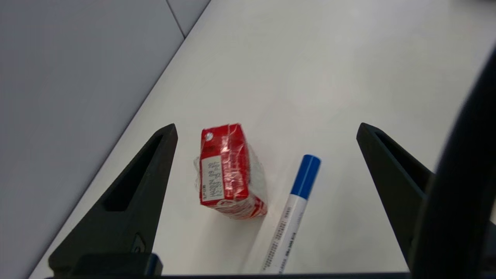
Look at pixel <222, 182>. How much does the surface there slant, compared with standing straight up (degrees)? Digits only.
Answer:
88
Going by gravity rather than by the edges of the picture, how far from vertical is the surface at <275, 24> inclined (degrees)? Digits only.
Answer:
90
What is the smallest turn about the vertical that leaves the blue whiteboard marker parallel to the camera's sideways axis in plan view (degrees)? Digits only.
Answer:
66
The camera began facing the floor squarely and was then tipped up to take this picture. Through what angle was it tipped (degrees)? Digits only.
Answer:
25
